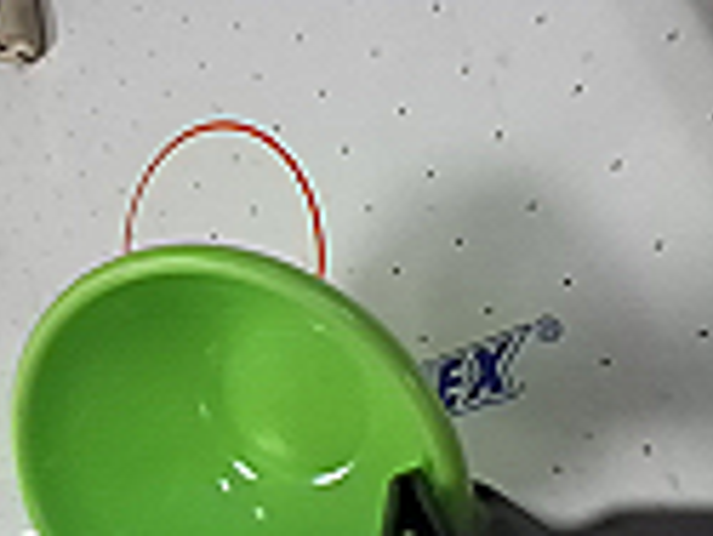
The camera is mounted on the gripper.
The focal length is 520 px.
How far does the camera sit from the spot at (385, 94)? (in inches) roughly 7.3 in
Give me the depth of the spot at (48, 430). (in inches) roughly 5.8 in
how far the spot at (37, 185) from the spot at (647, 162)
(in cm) roughly 32.2 cm
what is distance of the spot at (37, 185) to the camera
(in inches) roughly 12.3 in
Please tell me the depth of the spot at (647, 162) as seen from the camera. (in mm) roughly 142 mm
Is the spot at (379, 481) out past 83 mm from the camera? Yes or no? yes
